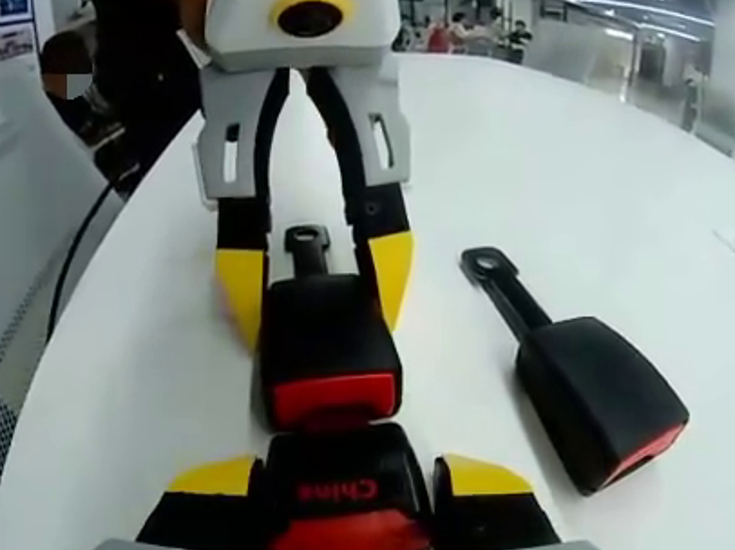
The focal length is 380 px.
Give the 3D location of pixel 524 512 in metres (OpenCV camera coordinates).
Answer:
(0.038, 0.055, 0.072)

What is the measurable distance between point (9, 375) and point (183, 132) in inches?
18.24

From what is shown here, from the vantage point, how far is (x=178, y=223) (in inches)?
11.02

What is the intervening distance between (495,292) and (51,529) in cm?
24.8

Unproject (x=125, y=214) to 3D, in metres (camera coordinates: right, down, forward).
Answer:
(-0.223, -0.060, 0.302)

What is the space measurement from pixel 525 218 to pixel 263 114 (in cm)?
21.2

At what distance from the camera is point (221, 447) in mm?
133

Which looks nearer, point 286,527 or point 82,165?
point 286,527

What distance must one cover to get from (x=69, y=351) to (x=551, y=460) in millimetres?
251

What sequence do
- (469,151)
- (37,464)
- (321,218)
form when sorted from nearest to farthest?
(37,464), (321,218), (469,151)

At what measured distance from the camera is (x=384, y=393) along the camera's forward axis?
129 mm

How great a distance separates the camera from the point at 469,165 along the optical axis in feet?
1.19

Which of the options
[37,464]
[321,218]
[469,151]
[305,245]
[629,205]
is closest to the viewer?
[37,464]

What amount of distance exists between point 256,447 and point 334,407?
39 mm

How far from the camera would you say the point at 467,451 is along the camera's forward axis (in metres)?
0.13

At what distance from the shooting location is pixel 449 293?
8.20 inches

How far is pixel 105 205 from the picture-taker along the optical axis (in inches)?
11.37

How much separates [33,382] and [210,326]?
0.12 meters

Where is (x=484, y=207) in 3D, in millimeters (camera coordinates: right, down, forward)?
(94, -54, 293)

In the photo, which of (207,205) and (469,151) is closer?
(207,205)

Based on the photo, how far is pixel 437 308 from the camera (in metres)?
0.20

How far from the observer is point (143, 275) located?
224 mm

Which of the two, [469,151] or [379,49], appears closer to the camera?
[379,49]
